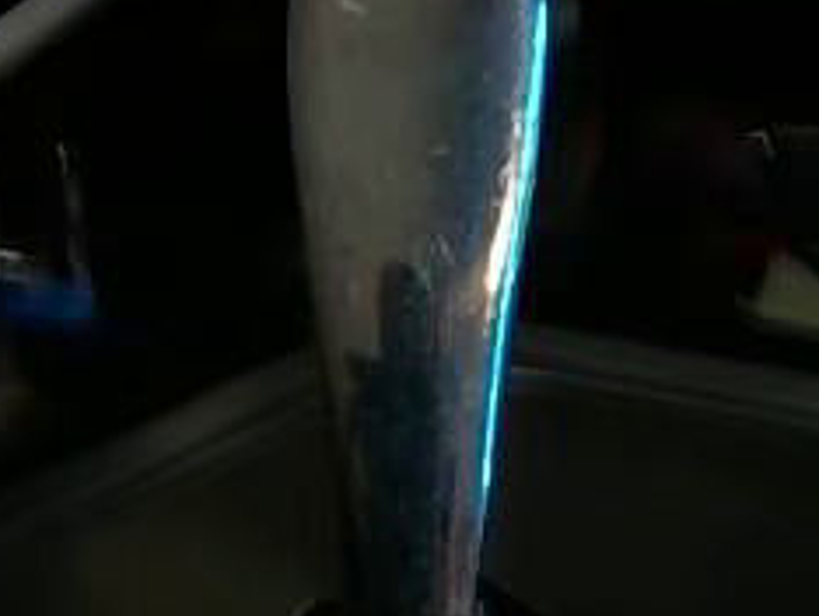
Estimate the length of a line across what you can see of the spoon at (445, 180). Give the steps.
Real size ≈ 1.7 cm
Edge pixels: (299, 180), (533, 180)
Apparent size = 533 - 299 = 234 px
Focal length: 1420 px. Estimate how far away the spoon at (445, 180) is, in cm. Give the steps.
Distance = focal length × real size / apparent size = 1420 × 1.7 / 234 = 10.3 cm
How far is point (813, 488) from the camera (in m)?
0.642
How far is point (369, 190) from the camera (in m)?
0.103
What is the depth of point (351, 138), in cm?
10.4
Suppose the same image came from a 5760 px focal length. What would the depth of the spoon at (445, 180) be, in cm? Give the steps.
Distance = focal length × real size / apparent size = 5760 × 1.7 / 234 = 41.8 cm
